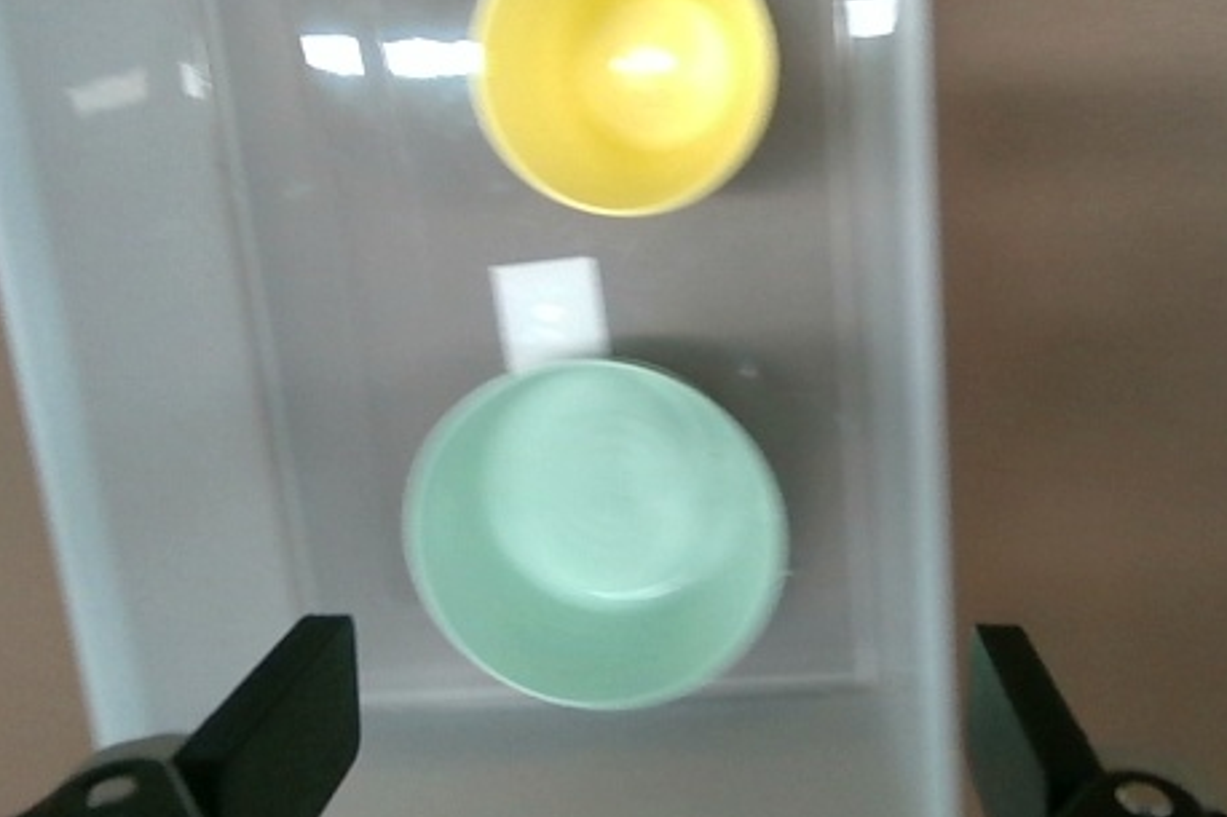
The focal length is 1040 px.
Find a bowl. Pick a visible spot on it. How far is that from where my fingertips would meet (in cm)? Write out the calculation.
Where the fingertips would meet: pixel (666, 682), depth ≈ 16.4 cm
Bowl: pixel (596, 537), depth ≈ 38.4 cm
Ahead = object depth - fingertip depth = 38.4 - 16.4 = 22.0 cm
Right of the fingertips ≈ -4.0 cm
Down from the fingertips ≈ 2.9 cm
Straight-line distance = √(ahead² + right² + down²) = √(22.0² + (-4.0)² + 2.9²) = 22.5 cm
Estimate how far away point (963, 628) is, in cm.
38.6
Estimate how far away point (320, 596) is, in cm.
39.5
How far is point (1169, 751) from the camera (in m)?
0.391
